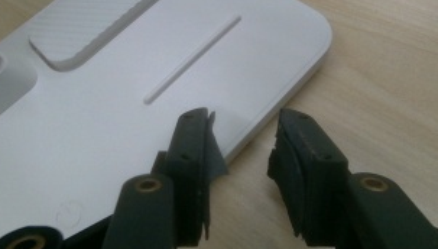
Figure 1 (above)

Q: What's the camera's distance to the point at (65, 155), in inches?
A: Roughly 4.7 inches from the viewpoint.
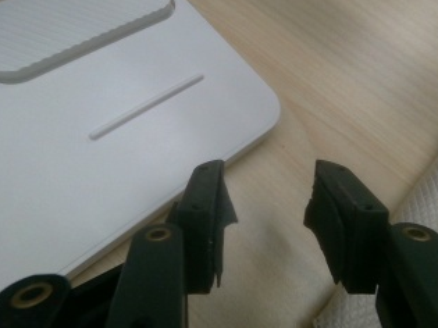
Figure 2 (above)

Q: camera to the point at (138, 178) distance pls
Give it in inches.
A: The camera is 4.6 inches from the point at (138, 178).
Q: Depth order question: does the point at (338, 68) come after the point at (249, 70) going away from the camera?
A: Yes
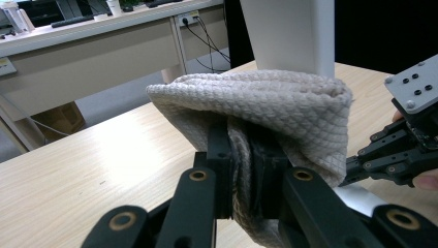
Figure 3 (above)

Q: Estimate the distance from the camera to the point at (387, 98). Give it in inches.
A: Roughly 16.7 inches.
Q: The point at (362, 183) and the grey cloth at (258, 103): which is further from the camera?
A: I think the point at (362, 183).
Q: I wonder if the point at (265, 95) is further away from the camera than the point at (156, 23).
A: No
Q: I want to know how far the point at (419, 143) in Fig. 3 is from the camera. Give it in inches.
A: Estimated at 8.1 inches.
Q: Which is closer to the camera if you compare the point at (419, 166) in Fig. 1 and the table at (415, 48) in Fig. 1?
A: The nearer one is the point at (419, 166) in Fig. 1.
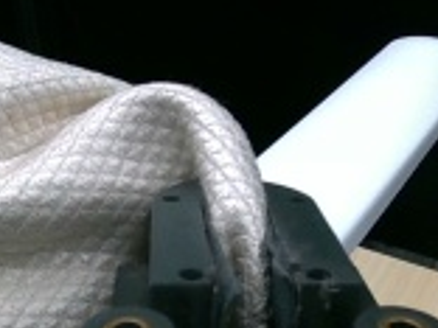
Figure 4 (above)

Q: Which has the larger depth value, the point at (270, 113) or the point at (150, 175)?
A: The point at (270, 113) lies farther out.
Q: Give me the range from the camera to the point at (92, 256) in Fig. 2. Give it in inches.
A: 4.1 inches or so.
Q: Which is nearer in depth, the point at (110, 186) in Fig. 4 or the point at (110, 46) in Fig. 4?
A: I'd say the point at (110, 186) in Fig. 4.
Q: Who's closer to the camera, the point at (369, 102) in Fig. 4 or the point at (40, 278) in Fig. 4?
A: The point at (40, 278) in Fig. 4 is closer.
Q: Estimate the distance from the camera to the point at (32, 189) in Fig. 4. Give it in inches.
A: It's 3.8 inches away.
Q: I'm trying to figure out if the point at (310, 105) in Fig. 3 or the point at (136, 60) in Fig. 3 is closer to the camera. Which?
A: The point at (310, 105) in Fig. 3 is closest.
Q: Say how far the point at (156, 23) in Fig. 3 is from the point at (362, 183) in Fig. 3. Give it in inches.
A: I'd say 63.7 inches.
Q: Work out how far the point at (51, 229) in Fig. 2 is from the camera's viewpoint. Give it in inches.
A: Its depth is about 4.1 inches.
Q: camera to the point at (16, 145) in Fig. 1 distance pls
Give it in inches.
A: 4.9 inches from the camera.
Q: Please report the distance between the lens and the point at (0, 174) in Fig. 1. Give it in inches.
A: It's about 4.7 inches away.
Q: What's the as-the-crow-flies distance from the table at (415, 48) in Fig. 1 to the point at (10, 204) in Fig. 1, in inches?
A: Estimated: 6.9 inches.
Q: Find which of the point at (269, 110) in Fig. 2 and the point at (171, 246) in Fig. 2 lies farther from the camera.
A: It would be the point at (269, 110) in Fig. 2.
